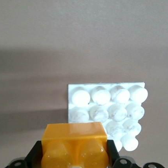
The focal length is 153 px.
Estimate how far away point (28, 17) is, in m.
0.189
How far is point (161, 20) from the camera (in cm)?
23.1
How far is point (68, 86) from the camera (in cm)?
22.9
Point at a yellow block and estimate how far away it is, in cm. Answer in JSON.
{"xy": [74, 148], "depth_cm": 14.0}
